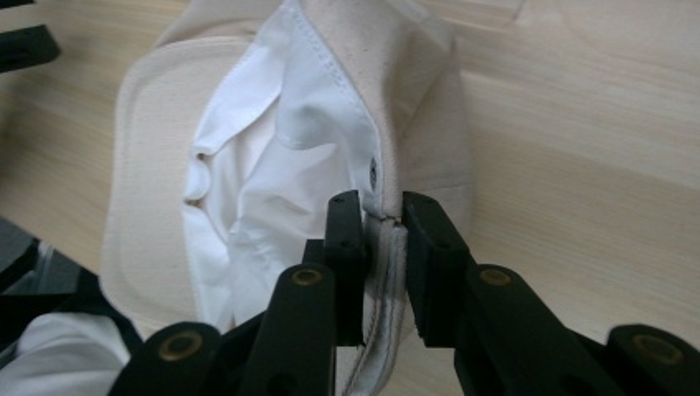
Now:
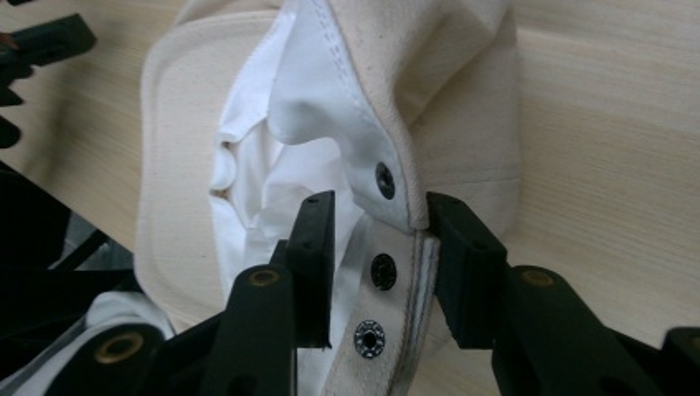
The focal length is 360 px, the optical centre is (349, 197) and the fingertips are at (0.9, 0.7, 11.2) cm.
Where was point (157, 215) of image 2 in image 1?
[126, 229]
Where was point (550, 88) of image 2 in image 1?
[478, 117]
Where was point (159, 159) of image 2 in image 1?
[131, 174]
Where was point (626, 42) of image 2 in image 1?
[532, 84]
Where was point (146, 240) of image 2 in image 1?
[113, 253]
